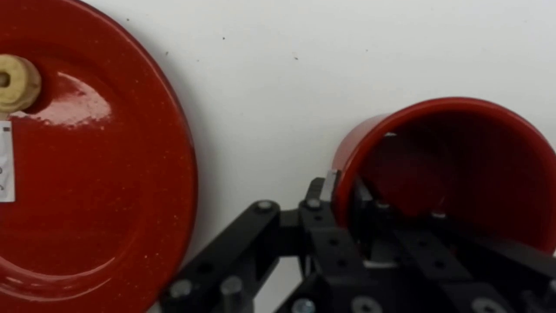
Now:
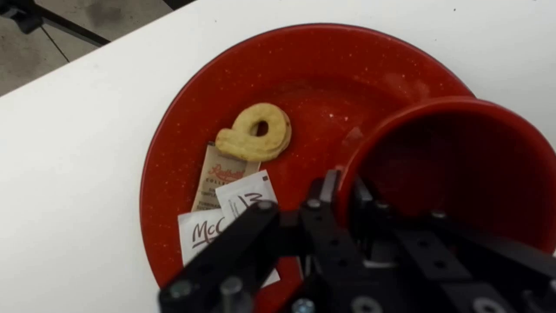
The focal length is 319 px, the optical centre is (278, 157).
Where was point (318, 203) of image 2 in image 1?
on the gripper
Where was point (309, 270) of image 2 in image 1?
on the gripper
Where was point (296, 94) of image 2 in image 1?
[54, 60]
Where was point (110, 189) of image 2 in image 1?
out of view
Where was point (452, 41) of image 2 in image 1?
[218, 69]
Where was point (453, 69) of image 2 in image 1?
[210, 97]
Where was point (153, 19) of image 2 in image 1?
out of view
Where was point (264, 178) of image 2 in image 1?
[5, 129]
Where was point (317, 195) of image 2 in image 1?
on the gripper
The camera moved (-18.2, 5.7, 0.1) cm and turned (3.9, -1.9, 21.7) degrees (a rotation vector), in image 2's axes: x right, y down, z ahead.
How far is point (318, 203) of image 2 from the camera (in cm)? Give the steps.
In image 1: it moves with the camera, so can't triangulate
Estimated depth ≈ 12.8 cm
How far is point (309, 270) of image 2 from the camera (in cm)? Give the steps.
In image 1: it moves with the camera, so can't triangulate
Estimated depth ≈ 11.3 cm
